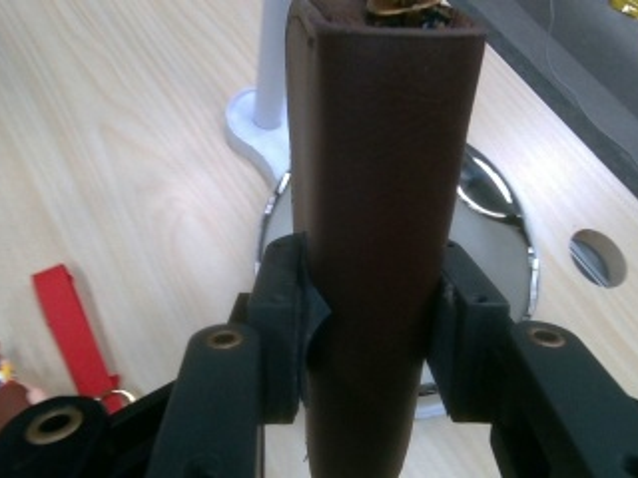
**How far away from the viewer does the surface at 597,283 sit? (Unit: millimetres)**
326mm

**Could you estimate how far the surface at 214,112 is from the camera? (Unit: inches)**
12.6in

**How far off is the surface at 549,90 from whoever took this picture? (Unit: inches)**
59.2in

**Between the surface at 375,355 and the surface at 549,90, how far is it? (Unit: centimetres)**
171.3cm

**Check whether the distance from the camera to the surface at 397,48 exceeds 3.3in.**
No

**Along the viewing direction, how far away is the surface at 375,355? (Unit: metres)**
0.085m

